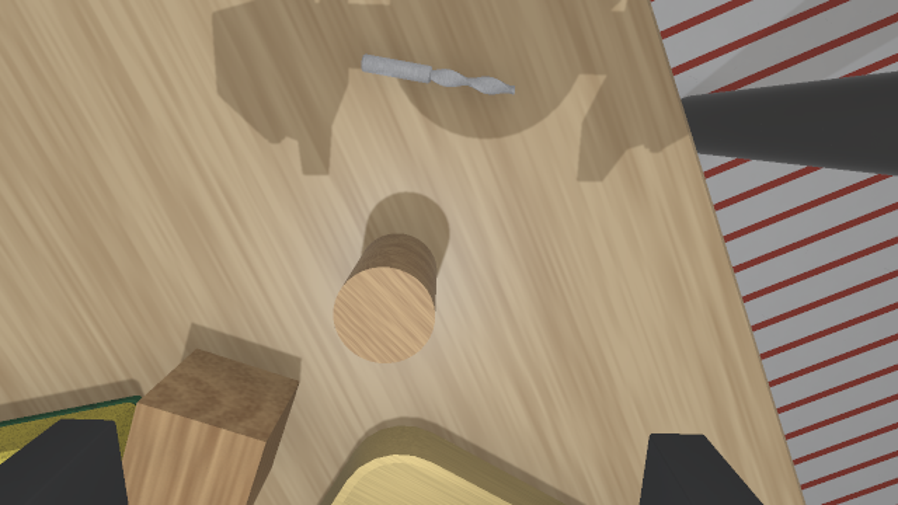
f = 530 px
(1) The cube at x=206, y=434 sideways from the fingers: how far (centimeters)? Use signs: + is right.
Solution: -8.3
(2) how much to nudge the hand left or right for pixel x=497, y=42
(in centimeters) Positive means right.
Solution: 3.2
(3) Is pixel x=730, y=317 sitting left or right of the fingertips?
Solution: right
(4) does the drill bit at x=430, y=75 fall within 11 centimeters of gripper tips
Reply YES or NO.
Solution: NO
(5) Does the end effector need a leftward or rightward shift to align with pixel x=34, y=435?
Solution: left
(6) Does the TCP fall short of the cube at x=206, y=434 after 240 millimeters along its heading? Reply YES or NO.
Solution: NO
